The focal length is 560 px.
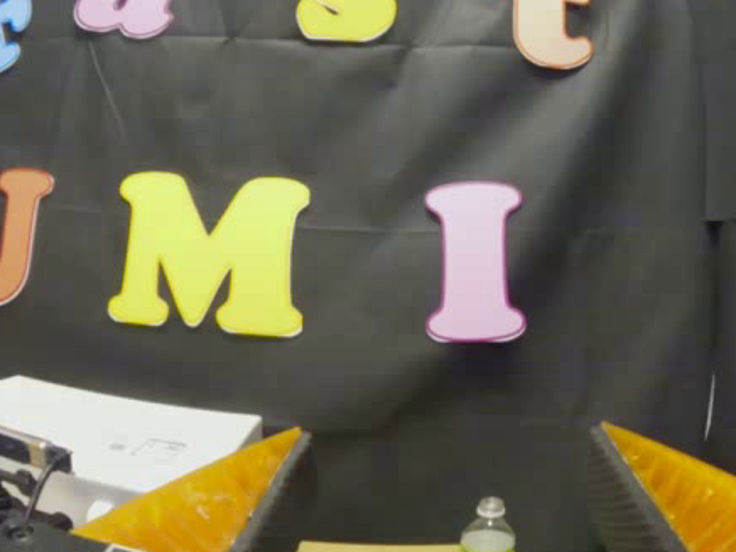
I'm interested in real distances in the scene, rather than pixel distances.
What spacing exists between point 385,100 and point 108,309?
2.179 ft

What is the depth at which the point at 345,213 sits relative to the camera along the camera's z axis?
0.921m

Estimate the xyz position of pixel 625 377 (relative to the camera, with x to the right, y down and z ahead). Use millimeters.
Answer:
(451, 216, 874)

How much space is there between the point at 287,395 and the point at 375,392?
0.150 meters

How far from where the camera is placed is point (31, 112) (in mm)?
862

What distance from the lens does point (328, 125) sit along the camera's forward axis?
92.9cm

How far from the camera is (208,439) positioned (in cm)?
63.2

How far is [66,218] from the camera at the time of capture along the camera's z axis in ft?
2.930

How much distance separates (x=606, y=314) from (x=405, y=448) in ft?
1.444

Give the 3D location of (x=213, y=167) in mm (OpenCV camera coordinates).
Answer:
(-281, -213, 925)

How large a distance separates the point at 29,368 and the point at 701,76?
1.467m

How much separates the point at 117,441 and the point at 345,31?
0.863 meters

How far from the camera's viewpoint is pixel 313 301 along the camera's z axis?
0.913 metres

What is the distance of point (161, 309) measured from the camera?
910 millimetres

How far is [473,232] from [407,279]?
0.144 meters

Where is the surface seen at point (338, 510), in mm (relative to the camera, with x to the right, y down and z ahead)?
(-63, 476, 883)

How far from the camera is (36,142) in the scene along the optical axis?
0.873 metres

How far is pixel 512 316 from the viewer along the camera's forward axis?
2.918 feet
